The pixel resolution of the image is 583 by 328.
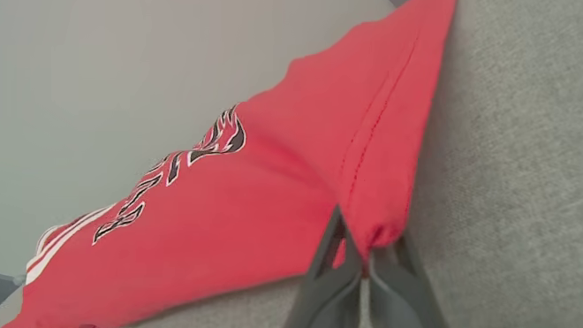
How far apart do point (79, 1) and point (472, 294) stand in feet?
1.679

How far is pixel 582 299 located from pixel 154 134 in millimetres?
616

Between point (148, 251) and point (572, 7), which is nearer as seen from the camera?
point (572, 7)

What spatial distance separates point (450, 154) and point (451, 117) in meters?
0.015

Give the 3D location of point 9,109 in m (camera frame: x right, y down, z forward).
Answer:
(-0.357, -0.070, 0.613)

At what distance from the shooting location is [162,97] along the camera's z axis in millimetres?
588

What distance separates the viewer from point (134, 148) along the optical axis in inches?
26.16

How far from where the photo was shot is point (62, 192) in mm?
746

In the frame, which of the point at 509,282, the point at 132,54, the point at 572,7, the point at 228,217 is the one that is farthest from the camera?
the point at 132,54

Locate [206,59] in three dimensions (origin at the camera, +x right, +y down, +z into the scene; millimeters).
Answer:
(-100, -124, 542)

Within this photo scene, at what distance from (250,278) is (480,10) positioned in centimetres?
13.5

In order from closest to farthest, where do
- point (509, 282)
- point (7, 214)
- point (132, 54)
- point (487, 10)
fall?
point (509, 282), point (487, 10), point (132, 54), point (7, 214)

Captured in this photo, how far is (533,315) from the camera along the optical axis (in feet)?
0.297

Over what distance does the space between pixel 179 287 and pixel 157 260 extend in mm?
21

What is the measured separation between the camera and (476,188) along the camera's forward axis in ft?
0.388

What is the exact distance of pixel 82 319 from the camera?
0.243 metres

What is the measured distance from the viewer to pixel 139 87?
57.9 cm

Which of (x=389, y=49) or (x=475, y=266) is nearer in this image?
(x=475, y=266)

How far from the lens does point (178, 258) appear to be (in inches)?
7.81

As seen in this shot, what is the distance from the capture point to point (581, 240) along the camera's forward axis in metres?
0.090

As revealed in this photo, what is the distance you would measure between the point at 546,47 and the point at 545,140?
0.116 ft

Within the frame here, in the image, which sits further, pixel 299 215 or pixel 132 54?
pixel 132 54

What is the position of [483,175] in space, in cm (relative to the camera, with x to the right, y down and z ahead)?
(5.5, 0.3, 11.9)
